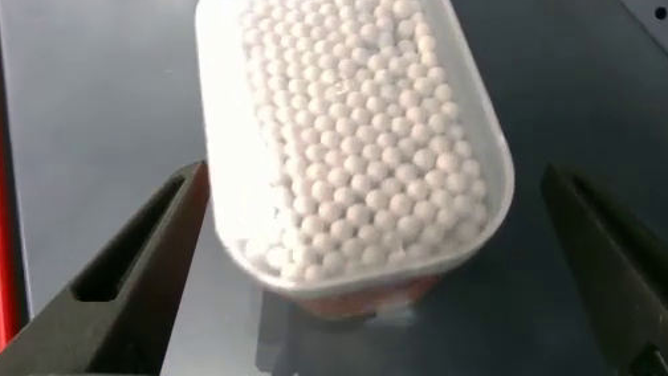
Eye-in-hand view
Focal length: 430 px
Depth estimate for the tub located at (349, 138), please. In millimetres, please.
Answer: about 106 millimetres
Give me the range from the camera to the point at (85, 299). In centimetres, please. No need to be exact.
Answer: about 8 centimetres
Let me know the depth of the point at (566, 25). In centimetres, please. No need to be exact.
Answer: about 22 centimetres
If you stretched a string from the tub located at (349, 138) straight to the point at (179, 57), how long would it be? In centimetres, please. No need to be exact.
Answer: about 14 centimetres
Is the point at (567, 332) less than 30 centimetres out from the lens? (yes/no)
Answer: yes
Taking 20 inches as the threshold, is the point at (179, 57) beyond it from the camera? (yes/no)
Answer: no
